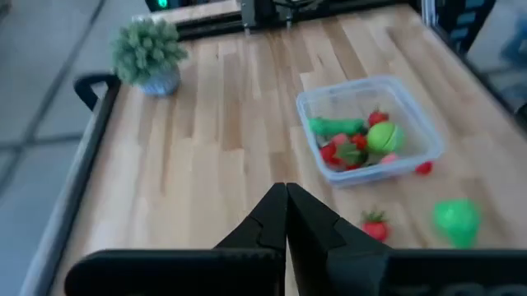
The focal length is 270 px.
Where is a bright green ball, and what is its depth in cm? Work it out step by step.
Location: (384, 136)
Endpoints: (367, 137), (403, 137)
Apparent size = 403 - 367 = 36 px
Physical size ≈ 5.2 cm
Depth = focal length × physical size / apparent size = 270 × 5.2 / 36 = 39.0 cm
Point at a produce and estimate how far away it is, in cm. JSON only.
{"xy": [326, 127], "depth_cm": 43.4}
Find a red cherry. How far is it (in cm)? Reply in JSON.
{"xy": [423, 171], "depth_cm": 39.1}
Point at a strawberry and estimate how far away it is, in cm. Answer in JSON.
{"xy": [374, 221], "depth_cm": 35.4}
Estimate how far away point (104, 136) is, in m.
0.527
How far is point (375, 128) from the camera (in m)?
0.410
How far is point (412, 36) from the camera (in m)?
0.599
